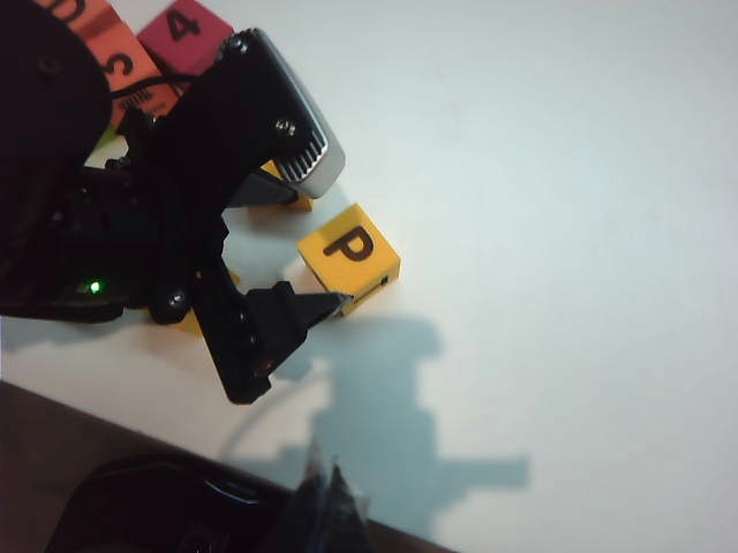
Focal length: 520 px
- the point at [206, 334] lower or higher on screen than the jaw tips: Higher
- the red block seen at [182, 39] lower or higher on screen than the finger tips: Higher
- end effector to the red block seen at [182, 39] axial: 35 cm
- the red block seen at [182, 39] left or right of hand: Left
